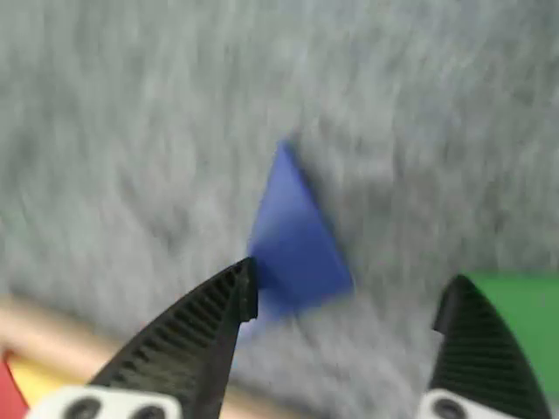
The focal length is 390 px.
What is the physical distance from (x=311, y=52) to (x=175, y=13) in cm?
4.3

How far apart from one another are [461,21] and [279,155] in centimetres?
6.6

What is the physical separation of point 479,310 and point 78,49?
0.140 m

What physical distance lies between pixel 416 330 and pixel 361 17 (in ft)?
0.326

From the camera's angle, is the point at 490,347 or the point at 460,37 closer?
the point at 490,347

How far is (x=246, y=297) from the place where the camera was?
0.369ft

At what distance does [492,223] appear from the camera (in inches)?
4.87

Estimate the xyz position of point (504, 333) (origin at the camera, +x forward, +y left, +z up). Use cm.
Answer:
(9.4, -5.1, -2.9)

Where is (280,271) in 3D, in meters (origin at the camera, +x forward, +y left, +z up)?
(0.127, 0.002, -0.020)

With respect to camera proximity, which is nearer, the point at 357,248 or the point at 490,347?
the point at 490,347

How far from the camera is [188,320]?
0.320 ft

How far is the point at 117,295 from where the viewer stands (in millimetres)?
134

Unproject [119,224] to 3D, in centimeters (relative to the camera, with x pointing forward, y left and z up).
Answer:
(13.1, 5.6, -0.5)

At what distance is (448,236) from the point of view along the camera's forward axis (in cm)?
12.5

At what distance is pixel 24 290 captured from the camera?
13.6 centimetres

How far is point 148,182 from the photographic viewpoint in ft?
0.420

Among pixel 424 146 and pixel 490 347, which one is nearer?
pixel 490 347

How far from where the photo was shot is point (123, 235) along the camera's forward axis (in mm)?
131

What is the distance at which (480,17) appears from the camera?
11.6 centimetres

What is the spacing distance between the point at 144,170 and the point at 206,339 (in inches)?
2.45
